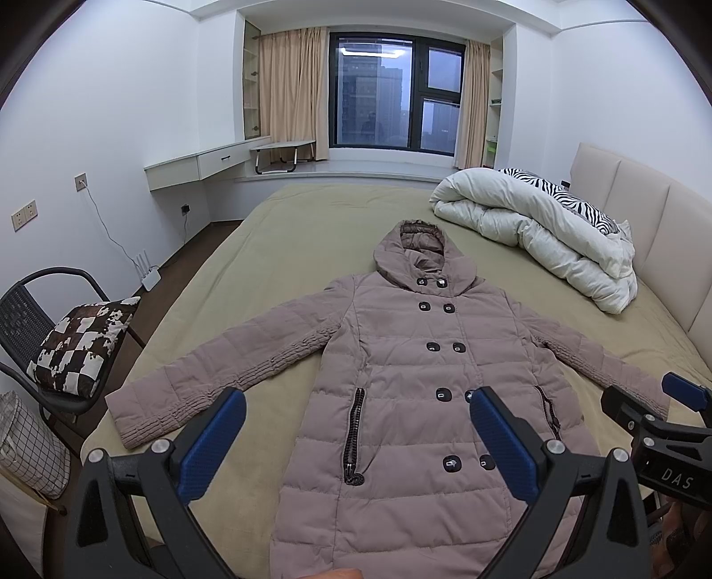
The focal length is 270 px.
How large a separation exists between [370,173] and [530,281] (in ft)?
5.741

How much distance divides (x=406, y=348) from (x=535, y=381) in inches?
10.02

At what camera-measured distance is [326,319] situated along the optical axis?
0.536 meters

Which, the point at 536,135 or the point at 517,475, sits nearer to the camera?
the point at 517,475

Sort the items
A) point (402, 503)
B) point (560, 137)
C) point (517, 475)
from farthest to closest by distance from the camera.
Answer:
point (560, 137), point (402, 503), point (517, 475)

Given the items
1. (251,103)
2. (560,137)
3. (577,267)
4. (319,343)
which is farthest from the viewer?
(251,103)

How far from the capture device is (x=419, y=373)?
0.425m

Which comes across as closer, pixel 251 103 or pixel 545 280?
pixel 545 280

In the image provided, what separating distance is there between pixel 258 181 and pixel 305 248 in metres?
1.783

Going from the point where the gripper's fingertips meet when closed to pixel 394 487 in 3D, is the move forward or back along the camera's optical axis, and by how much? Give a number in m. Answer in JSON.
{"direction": "forward", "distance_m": 0.151}

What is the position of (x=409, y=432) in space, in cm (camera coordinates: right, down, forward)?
(7.3, 17.8, 34.3)

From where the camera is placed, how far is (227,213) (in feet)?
7.684

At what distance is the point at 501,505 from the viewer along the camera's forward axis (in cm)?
23.7

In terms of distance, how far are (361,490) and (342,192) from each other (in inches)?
51.20

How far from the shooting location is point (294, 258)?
2.461 feet

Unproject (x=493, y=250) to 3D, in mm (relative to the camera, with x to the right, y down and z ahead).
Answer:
(499, -194, 889)

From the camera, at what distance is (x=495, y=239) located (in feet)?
3.166

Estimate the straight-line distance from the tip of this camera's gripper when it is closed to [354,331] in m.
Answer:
0.383

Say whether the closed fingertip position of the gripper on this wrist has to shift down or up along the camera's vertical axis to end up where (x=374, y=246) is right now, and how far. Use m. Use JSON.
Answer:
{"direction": "up", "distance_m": 0.213}

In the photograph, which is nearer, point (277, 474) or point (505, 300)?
point (277, 474)

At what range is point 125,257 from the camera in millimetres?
1335

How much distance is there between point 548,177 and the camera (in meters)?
1.642

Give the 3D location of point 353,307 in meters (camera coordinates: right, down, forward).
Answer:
(-0.008, 0.007, 0.568)

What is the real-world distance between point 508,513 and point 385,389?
26.7 centimetres

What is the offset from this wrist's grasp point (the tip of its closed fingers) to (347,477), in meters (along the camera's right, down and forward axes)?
(-0.011, 0.183, 0.161)

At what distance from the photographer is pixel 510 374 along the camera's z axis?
41.8 centimetres

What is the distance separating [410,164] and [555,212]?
2.256m
